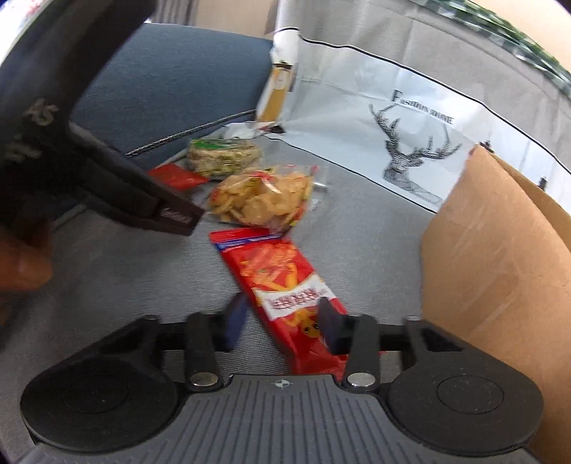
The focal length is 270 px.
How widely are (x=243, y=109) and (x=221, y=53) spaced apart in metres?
0.115

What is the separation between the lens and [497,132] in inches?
14.65

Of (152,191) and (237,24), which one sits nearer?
(152,191)

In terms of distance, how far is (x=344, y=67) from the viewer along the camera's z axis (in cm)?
43.5

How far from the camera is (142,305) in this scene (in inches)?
5.71

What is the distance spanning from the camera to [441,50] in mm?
361

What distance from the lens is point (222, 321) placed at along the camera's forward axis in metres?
0.096

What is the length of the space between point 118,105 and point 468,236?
0.304 m

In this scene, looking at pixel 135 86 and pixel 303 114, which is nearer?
pixel 135 86

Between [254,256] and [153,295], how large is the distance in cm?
7.7

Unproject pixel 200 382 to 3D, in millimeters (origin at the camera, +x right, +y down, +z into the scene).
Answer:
(-20, 35, 56)

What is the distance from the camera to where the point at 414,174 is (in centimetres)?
42.9

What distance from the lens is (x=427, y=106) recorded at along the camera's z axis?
0.409 meters

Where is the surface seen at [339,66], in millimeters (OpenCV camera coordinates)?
(113, -341, 436)

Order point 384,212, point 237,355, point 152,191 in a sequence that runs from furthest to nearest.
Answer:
point 384,212 → point 237,355 → point 152,191

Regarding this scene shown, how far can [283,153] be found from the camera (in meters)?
0.365

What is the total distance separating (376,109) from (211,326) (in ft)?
1.595

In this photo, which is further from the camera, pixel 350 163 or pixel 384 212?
pixel 350 163

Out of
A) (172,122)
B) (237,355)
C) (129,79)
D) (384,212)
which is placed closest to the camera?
(237,355)

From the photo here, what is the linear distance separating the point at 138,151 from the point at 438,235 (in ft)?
1.025

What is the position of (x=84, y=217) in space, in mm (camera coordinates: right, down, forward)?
(-167, -19, 179)

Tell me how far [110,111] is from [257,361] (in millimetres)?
222

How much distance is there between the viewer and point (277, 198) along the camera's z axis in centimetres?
20.6
